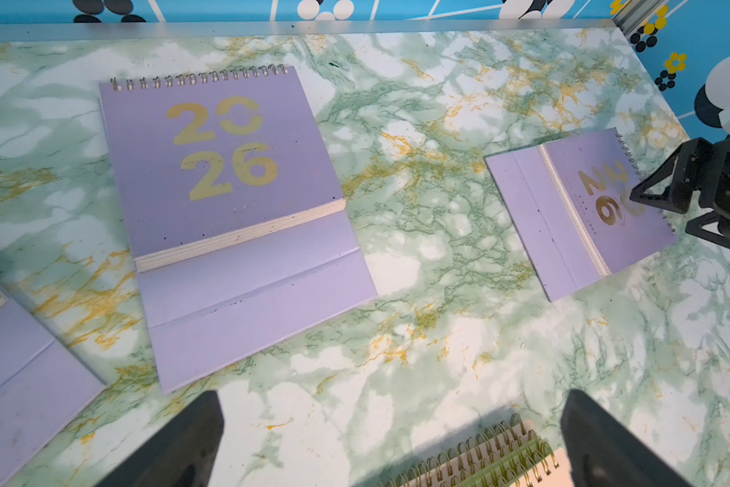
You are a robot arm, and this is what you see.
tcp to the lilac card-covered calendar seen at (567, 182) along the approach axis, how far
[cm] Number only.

31.5

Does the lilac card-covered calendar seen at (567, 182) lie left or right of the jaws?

right

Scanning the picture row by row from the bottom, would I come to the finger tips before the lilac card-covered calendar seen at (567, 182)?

yes

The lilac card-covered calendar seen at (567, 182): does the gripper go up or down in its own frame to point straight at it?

down

